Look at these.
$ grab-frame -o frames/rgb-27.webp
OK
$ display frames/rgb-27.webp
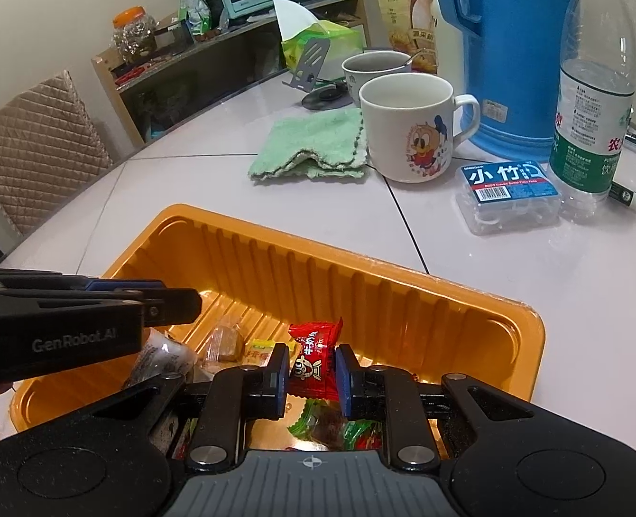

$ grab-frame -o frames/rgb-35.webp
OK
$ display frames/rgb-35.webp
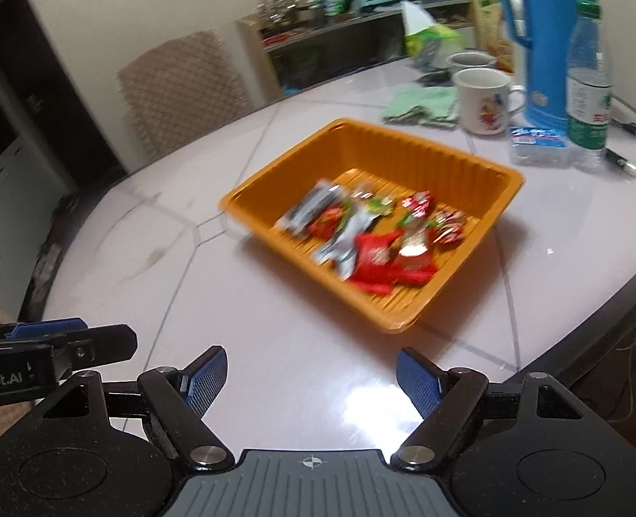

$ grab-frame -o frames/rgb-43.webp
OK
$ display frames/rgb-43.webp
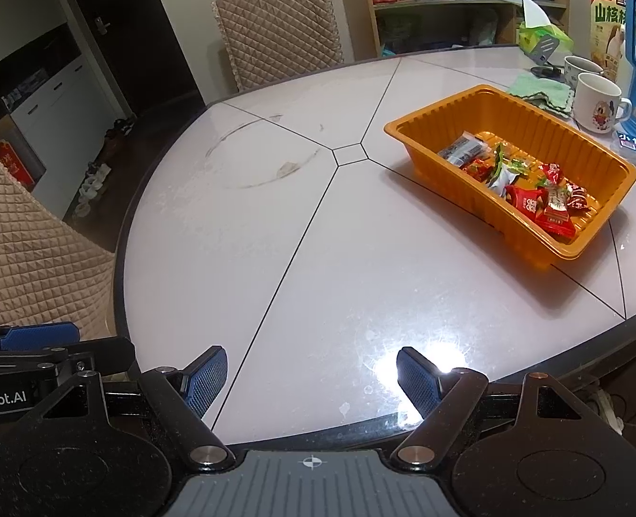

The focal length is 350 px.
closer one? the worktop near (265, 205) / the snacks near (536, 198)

The snacks

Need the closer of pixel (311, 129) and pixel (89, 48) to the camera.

Pixel (311, 129)

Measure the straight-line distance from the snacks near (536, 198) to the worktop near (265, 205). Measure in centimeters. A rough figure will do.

Approximately 34 centimetres

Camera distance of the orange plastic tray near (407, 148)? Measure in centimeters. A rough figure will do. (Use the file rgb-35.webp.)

Approximately 40 centimetres

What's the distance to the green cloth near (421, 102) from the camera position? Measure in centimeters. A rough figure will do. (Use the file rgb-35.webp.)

Approximately 53 centimetres

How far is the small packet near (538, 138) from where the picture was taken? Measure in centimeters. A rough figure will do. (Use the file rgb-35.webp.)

Approximately 39 centimetres

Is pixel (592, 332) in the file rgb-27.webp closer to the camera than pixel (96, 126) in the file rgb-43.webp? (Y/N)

Y

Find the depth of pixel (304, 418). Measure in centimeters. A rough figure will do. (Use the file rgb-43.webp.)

Approximately 29 centimetres

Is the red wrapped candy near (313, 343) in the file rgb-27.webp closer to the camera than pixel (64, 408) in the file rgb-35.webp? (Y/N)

N

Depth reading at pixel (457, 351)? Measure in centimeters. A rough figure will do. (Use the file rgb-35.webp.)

Approximately 28 centimetres

